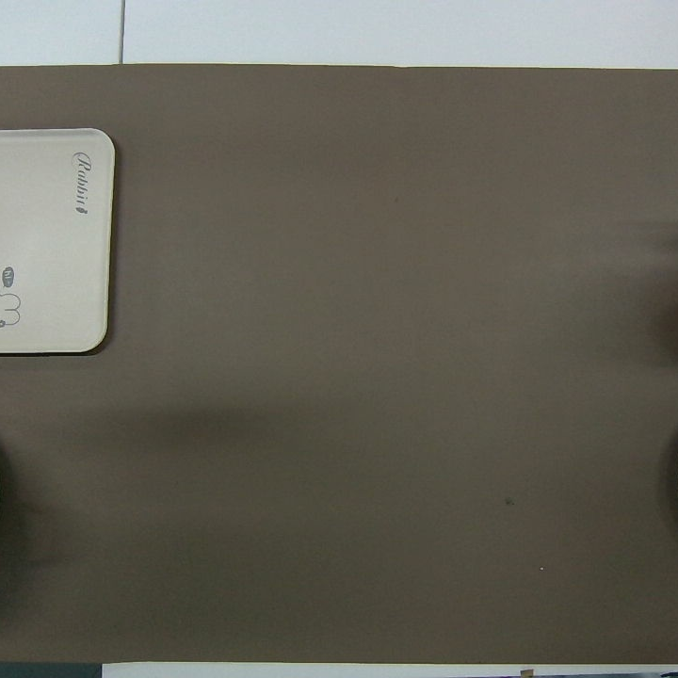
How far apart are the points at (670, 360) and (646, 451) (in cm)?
12.4
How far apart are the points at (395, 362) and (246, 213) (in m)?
0.288
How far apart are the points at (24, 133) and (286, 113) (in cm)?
35.9
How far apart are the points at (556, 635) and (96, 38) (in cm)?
101.9
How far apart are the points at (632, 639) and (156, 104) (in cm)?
94.5
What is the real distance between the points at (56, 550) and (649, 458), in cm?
76.8
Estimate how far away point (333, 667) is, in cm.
81.3
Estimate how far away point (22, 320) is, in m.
0.851
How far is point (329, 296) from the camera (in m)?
0.868
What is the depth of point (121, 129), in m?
0.888
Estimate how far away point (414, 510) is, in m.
0.836
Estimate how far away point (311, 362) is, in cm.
85.1
